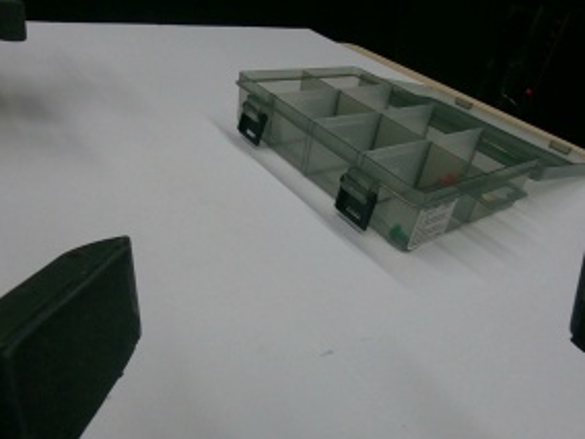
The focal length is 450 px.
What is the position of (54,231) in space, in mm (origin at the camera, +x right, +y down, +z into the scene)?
(-120, 6, 233)

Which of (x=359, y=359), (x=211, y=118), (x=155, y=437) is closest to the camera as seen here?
(x=155, y=437)

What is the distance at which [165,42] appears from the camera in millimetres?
534

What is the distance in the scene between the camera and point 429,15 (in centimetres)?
171.1

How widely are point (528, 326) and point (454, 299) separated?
0.126ft

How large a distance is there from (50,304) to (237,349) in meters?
0.13

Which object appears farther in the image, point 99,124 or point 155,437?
point 99,124

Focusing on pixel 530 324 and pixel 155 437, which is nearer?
pixel 155 437

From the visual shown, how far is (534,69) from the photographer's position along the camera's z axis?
176.4 centimetres

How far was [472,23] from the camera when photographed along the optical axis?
1692mm

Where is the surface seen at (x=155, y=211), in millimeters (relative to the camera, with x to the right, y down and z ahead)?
(-77, -5, 258)

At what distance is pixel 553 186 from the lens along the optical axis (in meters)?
0.36

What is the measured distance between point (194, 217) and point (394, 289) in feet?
0.39

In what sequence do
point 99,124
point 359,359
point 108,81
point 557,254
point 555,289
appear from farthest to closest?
1. point 108,81
2. point 99,124
3. point 557,254
4. point 555,289
5. point 359,359

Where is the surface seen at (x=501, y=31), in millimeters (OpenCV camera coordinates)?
(800, -717, 1671)

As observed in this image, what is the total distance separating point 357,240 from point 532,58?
1878mm

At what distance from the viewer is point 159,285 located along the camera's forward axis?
0.692 ft

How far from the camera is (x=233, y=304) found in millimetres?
207

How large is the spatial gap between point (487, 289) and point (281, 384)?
0.13 m

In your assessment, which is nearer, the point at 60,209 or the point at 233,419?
the point at 233,419

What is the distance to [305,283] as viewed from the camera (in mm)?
225

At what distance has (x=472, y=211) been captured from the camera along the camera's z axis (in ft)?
0.92

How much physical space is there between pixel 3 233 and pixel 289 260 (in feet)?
0.46
